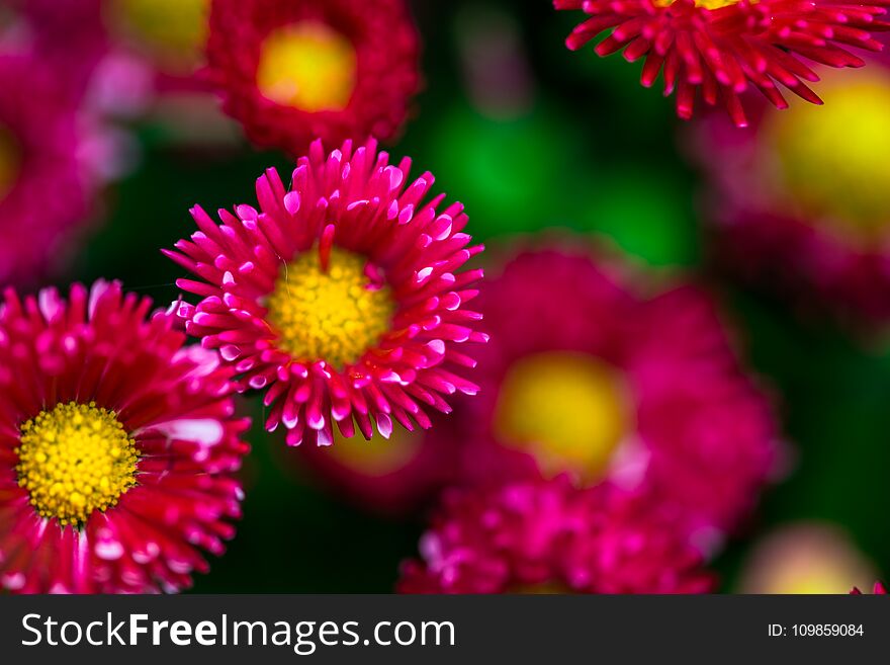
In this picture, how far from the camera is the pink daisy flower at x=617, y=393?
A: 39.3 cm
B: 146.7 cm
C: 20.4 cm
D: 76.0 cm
C

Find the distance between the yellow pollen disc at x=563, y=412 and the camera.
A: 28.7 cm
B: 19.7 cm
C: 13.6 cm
B

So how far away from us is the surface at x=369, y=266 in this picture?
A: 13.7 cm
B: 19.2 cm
A

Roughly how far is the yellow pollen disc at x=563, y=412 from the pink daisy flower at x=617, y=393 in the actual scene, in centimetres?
0.9 cm.

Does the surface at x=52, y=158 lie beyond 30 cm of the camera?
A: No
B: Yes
A

